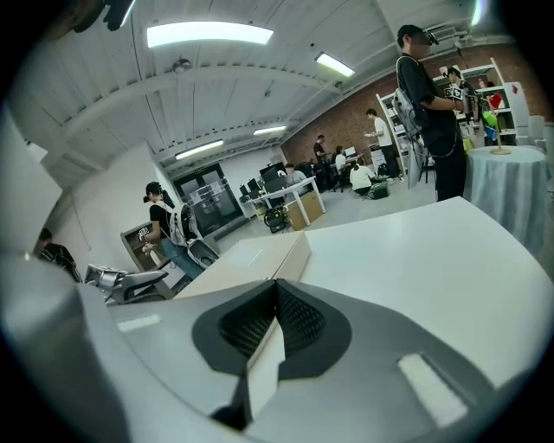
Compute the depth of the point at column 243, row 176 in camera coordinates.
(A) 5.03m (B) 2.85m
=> A
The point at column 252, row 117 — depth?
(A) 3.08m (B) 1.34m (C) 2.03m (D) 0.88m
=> A
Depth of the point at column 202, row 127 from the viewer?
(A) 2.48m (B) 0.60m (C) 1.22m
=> A
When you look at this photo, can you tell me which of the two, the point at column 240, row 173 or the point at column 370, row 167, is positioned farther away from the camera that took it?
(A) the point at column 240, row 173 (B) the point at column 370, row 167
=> A
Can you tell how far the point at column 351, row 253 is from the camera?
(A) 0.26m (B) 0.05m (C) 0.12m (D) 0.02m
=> A
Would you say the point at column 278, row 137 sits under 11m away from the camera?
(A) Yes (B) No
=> A
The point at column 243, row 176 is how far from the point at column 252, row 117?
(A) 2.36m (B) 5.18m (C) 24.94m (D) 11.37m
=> A
